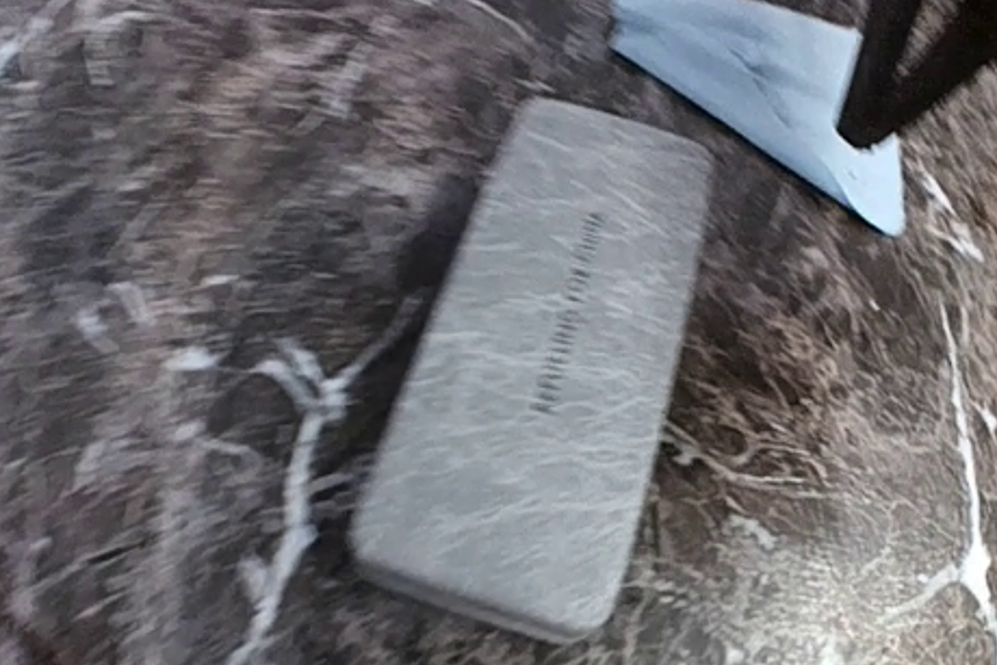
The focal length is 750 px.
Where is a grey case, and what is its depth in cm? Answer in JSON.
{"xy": [501, 503], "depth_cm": 17.6}
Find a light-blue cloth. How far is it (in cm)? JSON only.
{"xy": [761, 66], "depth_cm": 27.8}
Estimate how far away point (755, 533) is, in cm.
20.7
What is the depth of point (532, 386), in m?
0.19
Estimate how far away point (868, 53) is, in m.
0.16
